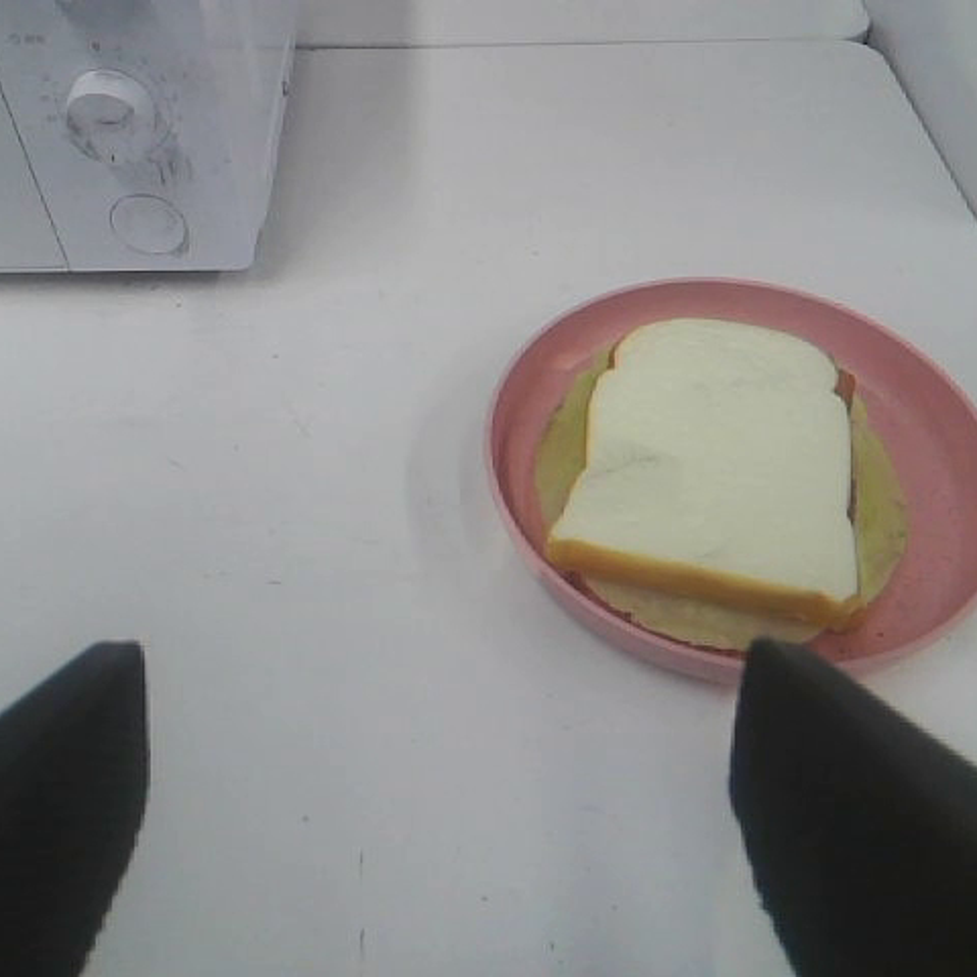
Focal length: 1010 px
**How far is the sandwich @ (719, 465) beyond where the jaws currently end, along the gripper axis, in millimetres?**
approximately 261mm

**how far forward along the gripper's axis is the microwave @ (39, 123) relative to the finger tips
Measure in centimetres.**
approximately 37.7cm

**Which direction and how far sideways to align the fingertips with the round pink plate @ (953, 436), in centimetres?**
right by 22.5cm

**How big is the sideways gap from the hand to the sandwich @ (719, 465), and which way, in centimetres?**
right by 11.1cm

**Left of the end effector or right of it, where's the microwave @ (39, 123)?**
left

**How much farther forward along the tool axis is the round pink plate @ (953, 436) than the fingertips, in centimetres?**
approximately 30.6cm

